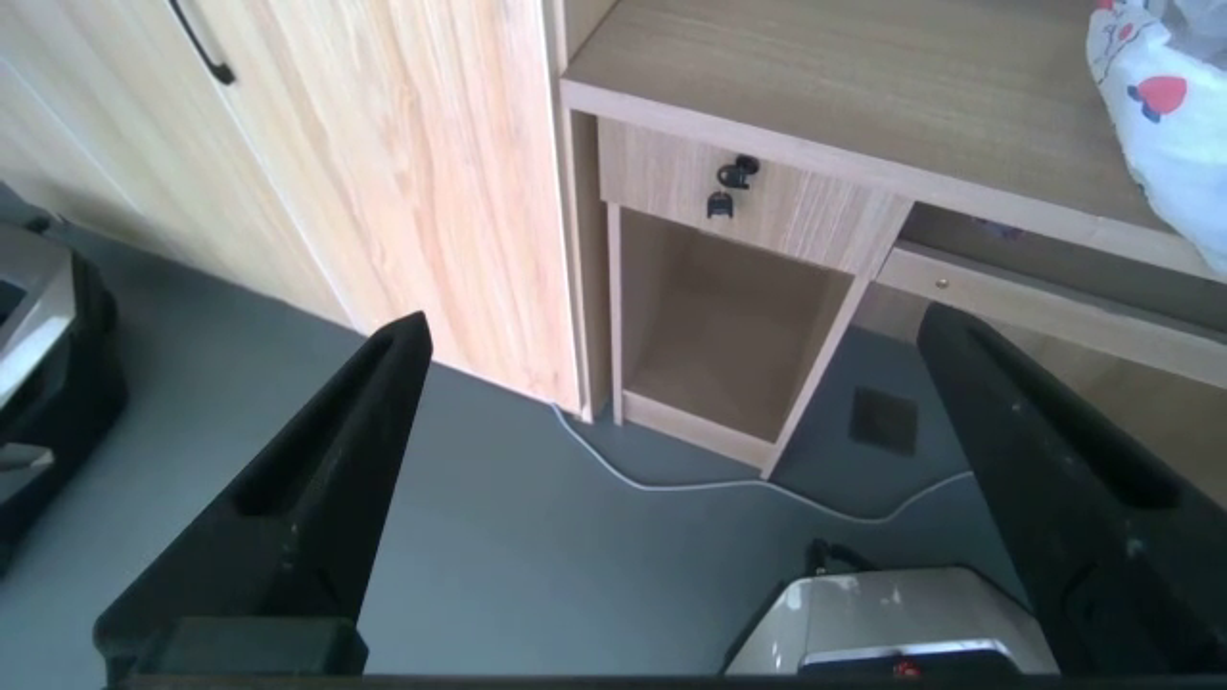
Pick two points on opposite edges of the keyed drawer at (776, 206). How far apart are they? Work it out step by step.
True span ≈ 28.3 cm
Opposite edges: (600, 158), (892, 239)
Span in the image = sqrt((892 - 600)^2 + (239 - 158)^2) = 303 px
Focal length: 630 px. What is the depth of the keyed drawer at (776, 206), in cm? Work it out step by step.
Distance from the camera = focal length * true span / span in the image = 630 * 28.3 / 303 = 58.8 cm
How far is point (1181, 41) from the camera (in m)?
0.41
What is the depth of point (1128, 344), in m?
0.56
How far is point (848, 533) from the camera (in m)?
1.02
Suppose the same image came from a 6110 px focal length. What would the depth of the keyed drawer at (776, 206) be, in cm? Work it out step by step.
Distance from the camera = focal length * true span / span in the image = 6110 * 28.3 / 303 = 570.7 cm
